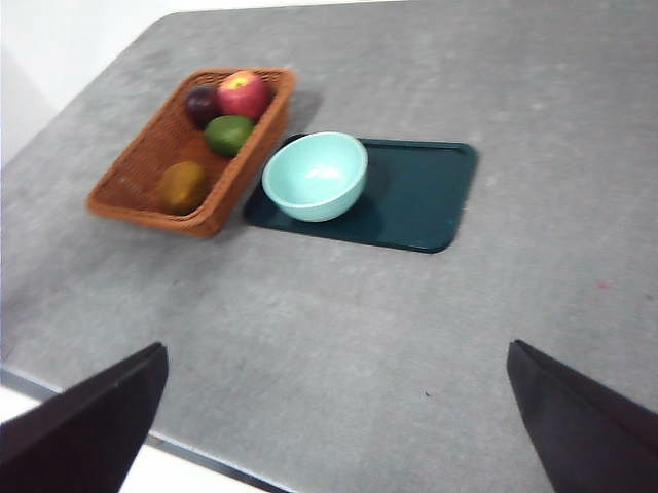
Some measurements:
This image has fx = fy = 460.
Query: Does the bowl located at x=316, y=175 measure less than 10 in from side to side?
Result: Yes
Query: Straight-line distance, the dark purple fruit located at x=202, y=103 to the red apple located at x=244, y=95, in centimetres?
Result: Approximately 7.1 cm
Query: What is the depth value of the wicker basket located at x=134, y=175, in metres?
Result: Approximately 0.639 m
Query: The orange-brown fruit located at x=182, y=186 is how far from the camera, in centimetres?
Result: Approximately 57.2 cm
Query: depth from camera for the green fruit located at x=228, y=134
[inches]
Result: Approximately 24.2 in
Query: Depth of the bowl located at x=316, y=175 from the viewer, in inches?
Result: Approximately 22.9 in
